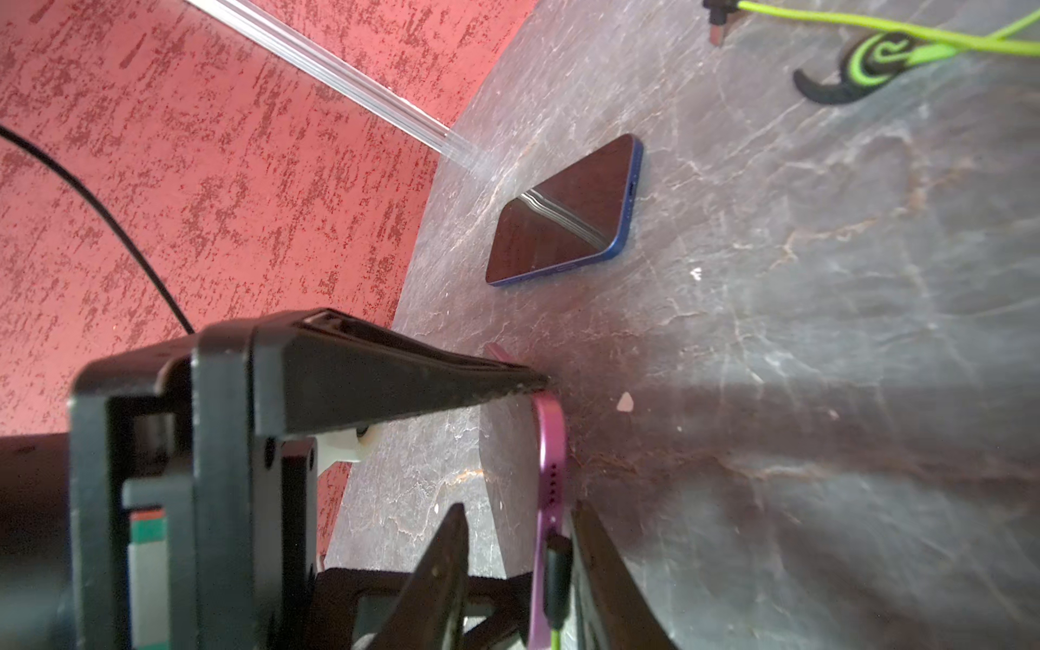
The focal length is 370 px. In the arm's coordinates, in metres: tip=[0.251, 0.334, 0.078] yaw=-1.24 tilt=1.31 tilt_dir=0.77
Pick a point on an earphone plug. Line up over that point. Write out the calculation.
Earphone plug: at (557, 562)
Going straight down, the gripper lands at: (515, 526)
Error right in the image ≈ -0.003 m
Error up in the image ≈ -0.008 m
Image right, in the arm's axes = (cos(yaw), sin(yaw)) = (cos(-1.24), sin(-1.24)) = (0.325, -0.946)
Image up, in the arm's axes = (-sin(yaw), cos(yaw)) = (0.946, 0.325)
Move = error right × image right + error up × image up = -0.003 × (0.325, -0.946) + (-0.008) × (0.946, 0.325) = (-0.009, 0.000) m
New position = tip + move = (0.251, 0.334) + (-0.009, 0.000) = (0.242, 0.334) m
Length of the move = √((-0.009)² + 0.000²) = 0.009 m
Already lined up (within 0.02 m)? 0.009 < 0.02, so yes
